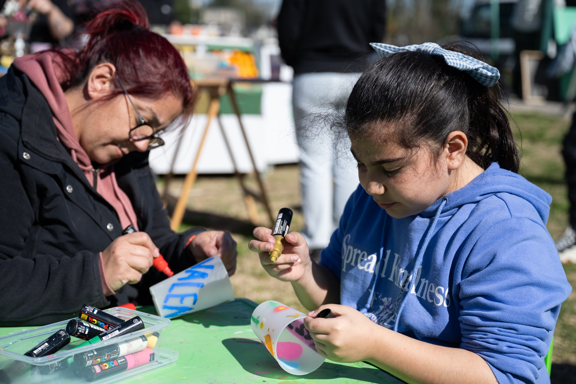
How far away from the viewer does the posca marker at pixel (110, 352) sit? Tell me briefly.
925 mm.

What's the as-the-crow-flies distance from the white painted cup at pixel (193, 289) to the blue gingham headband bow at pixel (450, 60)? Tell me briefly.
About 489 mm.

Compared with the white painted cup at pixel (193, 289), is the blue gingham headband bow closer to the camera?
Yes

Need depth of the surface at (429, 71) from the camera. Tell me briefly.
I'd say 963 mm.

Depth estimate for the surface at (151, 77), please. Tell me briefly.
Around 1187 mm.

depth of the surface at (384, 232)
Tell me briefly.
That's 1074 mm.

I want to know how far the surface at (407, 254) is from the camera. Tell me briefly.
Depth: 1019 mm.

